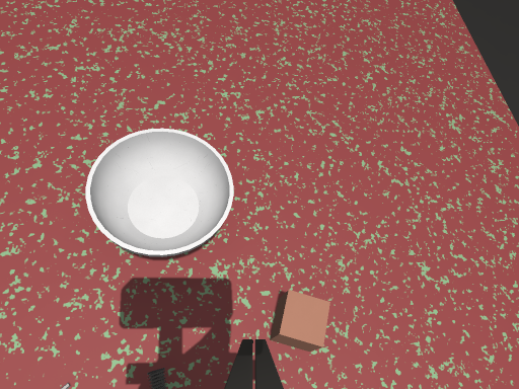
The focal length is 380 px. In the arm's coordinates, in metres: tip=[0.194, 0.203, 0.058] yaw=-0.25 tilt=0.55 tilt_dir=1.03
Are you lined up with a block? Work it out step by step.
Block: at (300, 321)
Where the gripper would land: (222, 366)
Gap right in the image ≈ 0.049 m
Gap up in the image ≈ 0.026 m
Image right, in the arm's axes = (cos(yaw), sin(yaw)) = (cos(-0.25), sin(-0.25)) = (0.969, -0.247)
Image up, in the arm's axes = (-sin(yaw), cos(yaw)) = (0.247, 0.969)
Move = gap right * image right + gap up * image up = 0.049 * (0.969, -0.247) + 0.026 * (0.247, 0.969) = (0.054, 0.013) m
Goal = tip + move = (0.194, 0.203) + (0.054, 0.013) = (0.248, 0.216) m
Distance to move = sqrt(0.054^2 + 0.013^2) = 0.056 m
Lined up (within 0.02 m)? 0.056 >= 0.02, so no
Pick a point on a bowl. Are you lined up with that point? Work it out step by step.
Bowl: at (159, 191)
Where the gripper would land: (222, 366)
Gap right in the image ≈ -0.056 m
Gap up in the image ≈ 0.129 m
Image right, in the arm's axes = (cos(yaw), sin(yaw)) = (cos(-0.25), sin(-0.25)) = (0.969, -0.247)
Image up, in the arm's axes = (-sin(yaw), cos(yaw)) = (0.247, 0.969)
Move = gap right * image right + gap up * image up = -0.056 * (0.969, -0.247) + 0.129 * (0.247, 0.969) = (-0.022, 0.139) m
Goal = tip + move = (0.194, 0.203) + (-0.022, 0.139) = (0.172, 0.342) m
Distance to move = sqrt((-0.022)^2 + 0.139^2) = 0.141 m
Lined up (within 0.02 m)? 0.141 >= 0.02, so no
